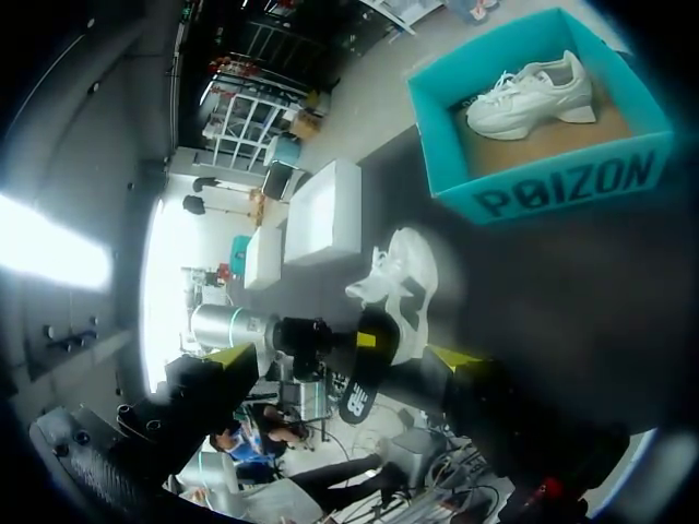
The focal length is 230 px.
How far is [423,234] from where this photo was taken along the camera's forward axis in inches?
19.26

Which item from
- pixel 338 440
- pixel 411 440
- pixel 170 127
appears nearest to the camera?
pixel 411 440

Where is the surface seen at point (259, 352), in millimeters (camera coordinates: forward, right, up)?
(401, -159, -171)

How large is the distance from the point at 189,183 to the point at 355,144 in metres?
3.864

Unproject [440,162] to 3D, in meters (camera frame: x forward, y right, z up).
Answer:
(0.320, 0.158, 0.162)

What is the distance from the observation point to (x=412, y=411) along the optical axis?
48.24 inches

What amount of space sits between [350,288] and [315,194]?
608 millimetres

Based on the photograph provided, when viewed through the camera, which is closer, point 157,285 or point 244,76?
point 244,76

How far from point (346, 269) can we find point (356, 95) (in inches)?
102.13

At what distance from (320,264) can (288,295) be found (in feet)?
1.117

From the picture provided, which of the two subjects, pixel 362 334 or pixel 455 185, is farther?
pixel 362 334

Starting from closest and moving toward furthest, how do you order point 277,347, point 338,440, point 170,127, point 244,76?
point 277,347, point 338,440, point 244,76, point 170,127

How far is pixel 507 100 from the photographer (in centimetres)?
23.1

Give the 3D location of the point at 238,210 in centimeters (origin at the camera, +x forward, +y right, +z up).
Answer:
(441.2, -217.2, 111.7)

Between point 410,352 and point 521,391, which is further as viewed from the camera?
point 410,352

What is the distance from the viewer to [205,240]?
13.010 ft

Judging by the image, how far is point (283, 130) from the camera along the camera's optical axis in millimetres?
3668

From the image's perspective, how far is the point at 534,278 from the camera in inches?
10.84

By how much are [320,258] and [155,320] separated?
4286 millimetres

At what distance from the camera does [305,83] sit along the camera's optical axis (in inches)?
107.19

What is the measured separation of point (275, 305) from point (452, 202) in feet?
3.858

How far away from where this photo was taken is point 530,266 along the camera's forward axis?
284mm

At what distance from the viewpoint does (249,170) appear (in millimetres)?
4449
